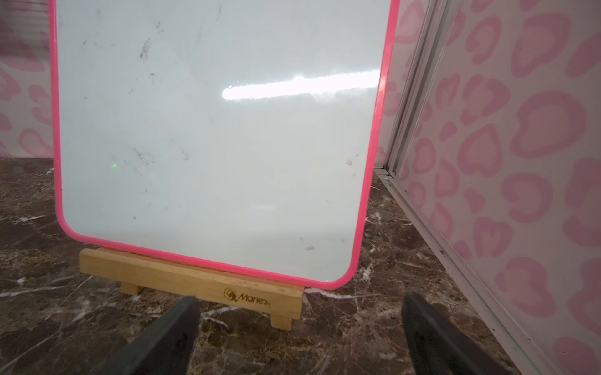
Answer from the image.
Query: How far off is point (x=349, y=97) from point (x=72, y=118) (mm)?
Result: 237 millimetres
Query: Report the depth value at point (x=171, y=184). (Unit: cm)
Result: 18.0 centimetres
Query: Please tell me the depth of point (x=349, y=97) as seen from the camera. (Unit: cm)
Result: 15.7 centimetres
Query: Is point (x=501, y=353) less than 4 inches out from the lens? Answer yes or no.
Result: no
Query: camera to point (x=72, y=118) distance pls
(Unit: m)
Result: 0.183 metres
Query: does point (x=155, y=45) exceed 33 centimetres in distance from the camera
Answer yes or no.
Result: no
